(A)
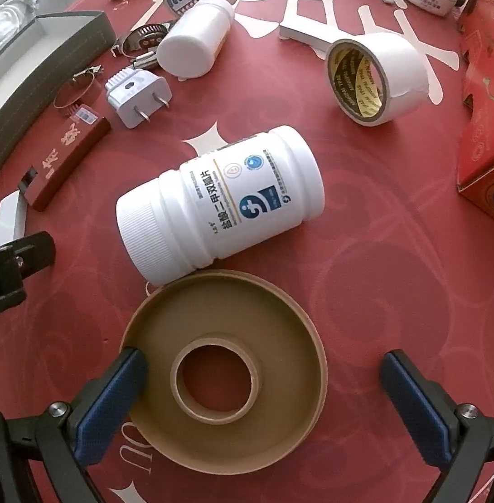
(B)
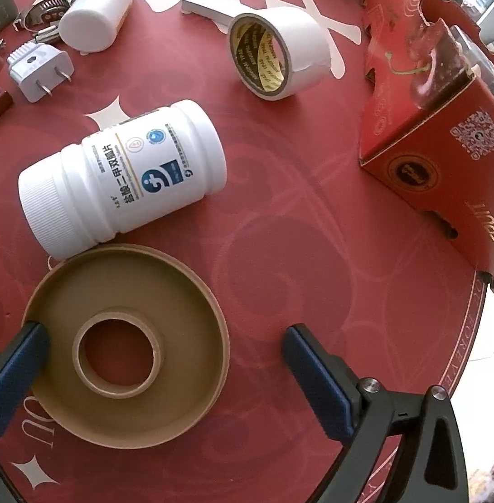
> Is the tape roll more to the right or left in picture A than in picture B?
right
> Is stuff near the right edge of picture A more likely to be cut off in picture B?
no
